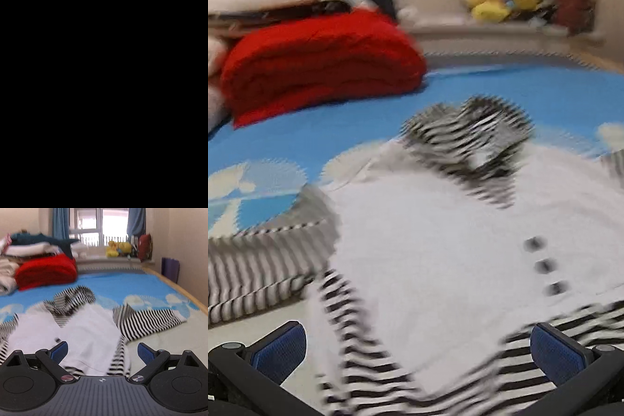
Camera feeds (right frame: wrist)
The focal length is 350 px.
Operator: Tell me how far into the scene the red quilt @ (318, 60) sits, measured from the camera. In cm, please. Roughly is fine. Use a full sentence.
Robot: Measured from the camera, the red quilt @ (318, 60) is 89 cm away.
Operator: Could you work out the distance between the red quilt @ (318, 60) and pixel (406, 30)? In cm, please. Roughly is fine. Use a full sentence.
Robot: The straight-line distance between the red quilt @ (318, 60) and pixel (406, 30) is 62 cm.
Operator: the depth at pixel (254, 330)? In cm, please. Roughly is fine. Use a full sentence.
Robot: The photo places pixel (254, 330) at a depth of 36 cm.
